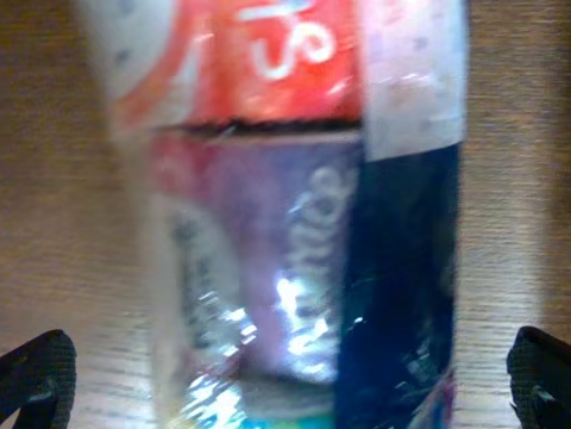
The camera sees the spot at 11,99 at a depth of 133 mm.
The range from the camera to the spot at 380,119 is 64 mm.
The camera is separated from the spot at 396,210 by 68 mm.
